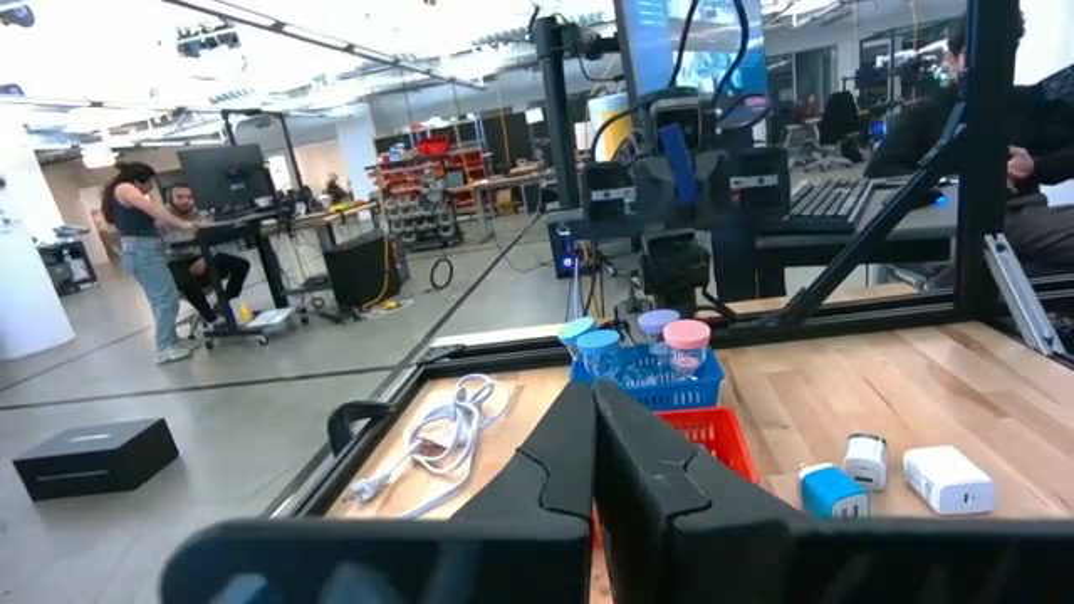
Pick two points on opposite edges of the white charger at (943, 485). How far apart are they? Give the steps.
True size ≈ 4.2 cm
Opposite edges: (928, 501), (969, 461)
Size in the image = √((969 - 928)² + (501 - 461)²) = 57 px
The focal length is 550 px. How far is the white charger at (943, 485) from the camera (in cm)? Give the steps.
Depth = focal length × true size / size in the image = 550 × 4.2 / 57 = 40.5 cm
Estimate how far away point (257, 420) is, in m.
2.751
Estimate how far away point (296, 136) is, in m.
5.033
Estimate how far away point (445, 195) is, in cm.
519.8
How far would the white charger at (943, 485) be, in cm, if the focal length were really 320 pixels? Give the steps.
Depth = focal length × true size / size in the image = 320 × 4.2 / 57 = 23.6 cm
